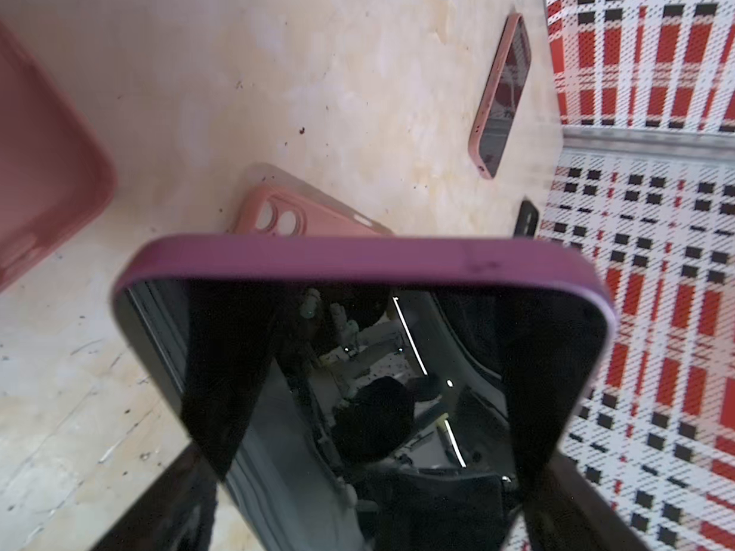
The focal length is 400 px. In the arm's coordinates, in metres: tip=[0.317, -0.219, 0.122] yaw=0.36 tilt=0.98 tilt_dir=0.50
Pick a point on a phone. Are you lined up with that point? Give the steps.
Phone: pixel (511, 61)
Spot straight below the gripper: (119, 318)
Error right in the picture ≈ 0.389 m
Error up in the picture ≈ 0.093 m
Picture right, in the arm's axes = (cos(yaw), sin(yaw)) = (cos(0.36), sin(0.36)) = (0.936, 0.352)
Picture up, in the arm's axes = (-sin(yaw), cos(yaw)) = (-0.352, 0.936)
Move = error right × picture right + error up × picture up = 0.389 × (0.936, 0.352) + 0.093 × (-0.352, 0.936) = (0.331, 0.224) m
Goal = tip + move = (0.317, -0.219) + (0.331, 0.224) = (0.648, 0.005) m
Distance to move = √(0.331² + 0.224²) = 0.400 m
Lined up (within 0.02 m)? 0.400 ≥ 0.02, so no
